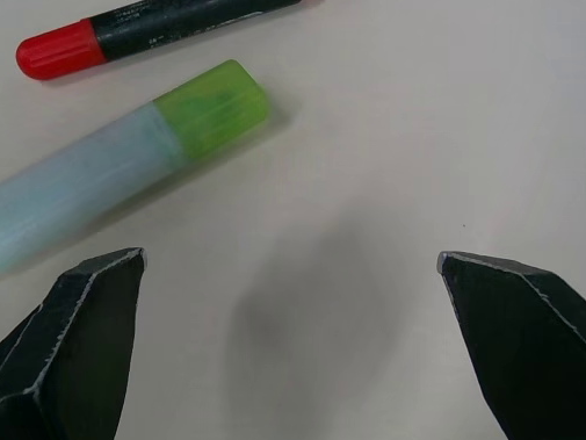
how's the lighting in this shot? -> it's soft and a bit dim, with a blurry shadow falling across the middle of the surface.
distance from camera to the point at (120,330) in inches? -> 3
How far does the camera sit from the point at (108,165) in inches? -> 6
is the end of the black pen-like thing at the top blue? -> no, it's red
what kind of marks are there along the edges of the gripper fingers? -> pale, worn-looking lines run along their dark edges.
